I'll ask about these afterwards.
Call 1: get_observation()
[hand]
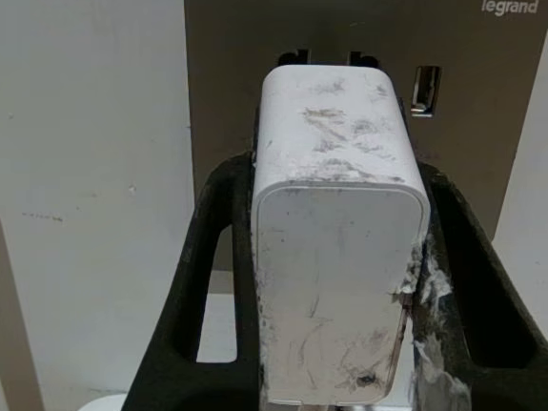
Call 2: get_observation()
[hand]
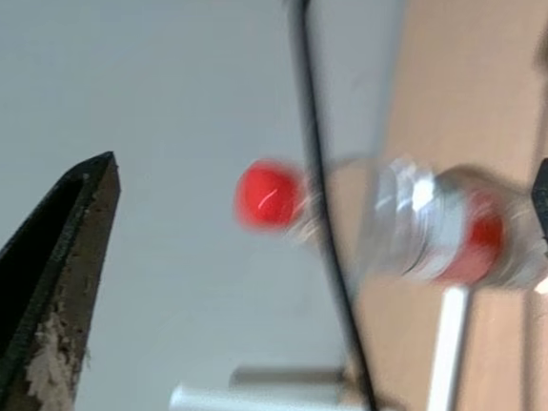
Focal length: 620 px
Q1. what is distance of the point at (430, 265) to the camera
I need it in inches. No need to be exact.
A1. about 13 in

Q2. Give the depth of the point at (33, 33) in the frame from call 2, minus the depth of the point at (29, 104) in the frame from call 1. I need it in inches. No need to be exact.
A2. 10 in

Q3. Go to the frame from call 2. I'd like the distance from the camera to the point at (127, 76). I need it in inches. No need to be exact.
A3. about 18 in

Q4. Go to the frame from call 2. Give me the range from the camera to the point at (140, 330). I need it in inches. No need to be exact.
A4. about 18 in

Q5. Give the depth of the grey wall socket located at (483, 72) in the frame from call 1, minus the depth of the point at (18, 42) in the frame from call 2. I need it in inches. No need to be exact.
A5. -10 in

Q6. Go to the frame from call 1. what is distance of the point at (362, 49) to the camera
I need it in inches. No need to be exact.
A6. about 6 in

